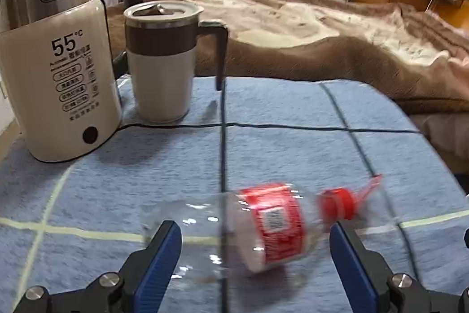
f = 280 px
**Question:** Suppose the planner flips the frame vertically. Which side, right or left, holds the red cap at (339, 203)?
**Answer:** right

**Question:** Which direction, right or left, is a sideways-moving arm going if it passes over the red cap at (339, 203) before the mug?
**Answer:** left

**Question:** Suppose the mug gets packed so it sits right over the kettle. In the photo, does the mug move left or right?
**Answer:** left

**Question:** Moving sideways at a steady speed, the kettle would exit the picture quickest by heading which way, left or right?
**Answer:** left

